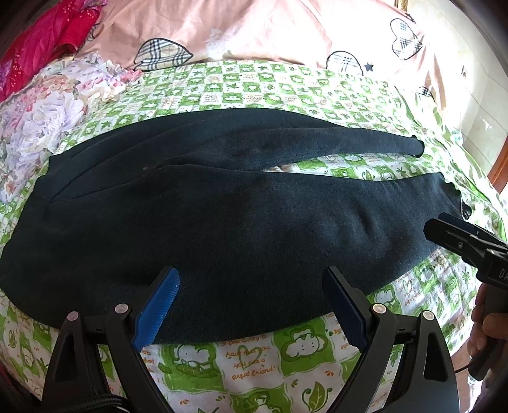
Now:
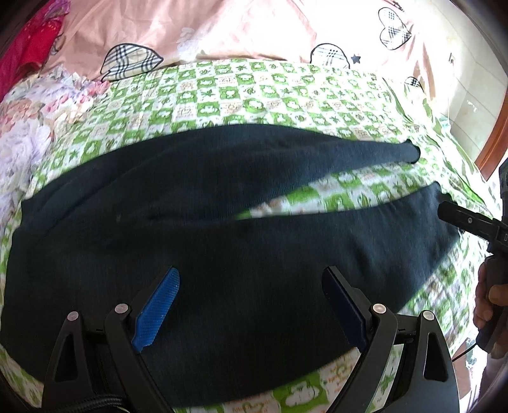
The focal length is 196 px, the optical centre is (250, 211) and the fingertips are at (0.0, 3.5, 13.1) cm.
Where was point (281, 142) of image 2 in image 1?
[295, 126]
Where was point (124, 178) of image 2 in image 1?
[155, 138]
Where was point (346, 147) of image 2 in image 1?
[352, 132]
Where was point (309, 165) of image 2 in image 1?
[318, 140]
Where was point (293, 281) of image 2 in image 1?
[300, 224]
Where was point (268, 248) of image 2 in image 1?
[279, 194]
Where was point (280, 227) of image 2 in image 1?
[290, 182]
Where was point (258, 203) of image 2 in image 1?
[271, 166]
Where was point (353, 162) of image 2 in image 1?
[359, 144]
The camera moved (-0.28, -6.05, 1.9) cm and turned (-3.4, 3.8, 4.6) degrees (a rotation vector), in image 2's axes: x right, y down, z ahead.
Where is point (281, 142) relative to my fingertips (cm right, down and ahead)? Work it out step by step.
Match in image 1: (295, 126)
Lens distortion: too large to triangulate
Depth ≈ 25.7 cm
Right of the camera ≈ 4.4 cm
Down from the camera ≈ -9.6 cm
From the fingertips = (right, down, depth) − fingertips = (4.4, -9.6, 25.7) − (0.0, 3.5, 13.1) = (4.4, -13.1, 12.6) cm
Between the fingers? no
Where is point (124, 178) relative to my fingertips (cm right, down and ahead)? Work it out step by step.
Match in image 1: (155, 138)
Lens distortion: too large to triangulate
Depth ≈ 19.6 cm
Right of the camera ≈ -15.0 cm
Down from the camera ≈ -3.9 cm
From the fingertips = (right, down, depth) − fingertips = (-15.0, -3.9, 19.6) − (0.0, 3.5, 13.1) = (-15.0, -7.4, 6.5) cm
Between the fingers? no
